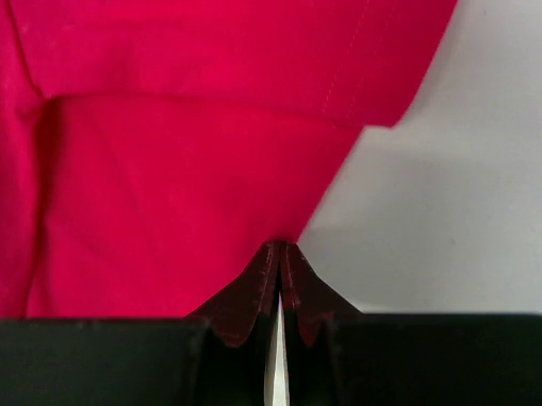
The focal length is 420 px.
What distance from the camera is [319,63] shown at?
128mm

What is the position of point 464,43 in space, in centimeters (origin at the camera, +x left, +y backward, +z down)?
(-5.9, -12.5, -4.9)

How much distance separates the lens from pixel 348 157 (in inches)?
5.61

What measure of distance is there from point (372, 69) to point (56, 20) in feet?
0.350

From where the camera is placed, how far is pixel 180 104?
0.144 m

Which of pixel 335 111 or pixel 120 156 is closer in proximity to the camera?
pixel 335 111

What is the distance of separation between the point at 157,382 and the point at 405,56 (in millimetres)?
120

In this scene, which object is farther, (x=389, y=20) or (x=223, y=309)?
(x=389, y=20)

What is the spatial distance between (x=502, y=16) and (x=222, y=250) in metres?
0.118

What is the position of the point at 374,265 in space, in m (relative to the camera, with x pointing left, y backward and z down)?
(-0.038, -0.155, 0.023)

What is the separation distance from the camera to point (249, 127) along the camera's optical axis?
0.455ft

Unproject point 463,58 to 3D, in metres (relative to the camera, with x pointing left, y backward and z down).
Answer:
(-0.059, -0.126, -0.044)

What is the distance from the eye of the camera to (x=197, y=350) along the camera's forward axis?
0.032 m

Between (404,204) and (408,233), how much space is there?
0.43 inches

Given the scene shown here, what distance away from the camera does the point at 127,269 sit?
0.547ft

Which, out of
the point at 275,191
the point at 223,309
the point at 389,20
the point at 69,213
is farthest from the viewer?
the point at 69,213

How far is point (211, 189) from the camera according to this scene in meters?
0.147

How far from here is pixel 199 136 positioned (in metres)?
0.144

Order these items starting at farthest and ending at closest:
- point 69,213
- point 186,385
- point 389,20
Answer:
point 69,213, point 389,20, point 186,385

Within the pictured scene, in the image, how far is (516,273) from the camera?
14.7 cm

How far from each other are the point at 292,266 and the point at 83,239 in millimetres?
97

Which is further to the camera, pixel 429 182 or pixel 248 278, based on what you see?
pixel 429 182
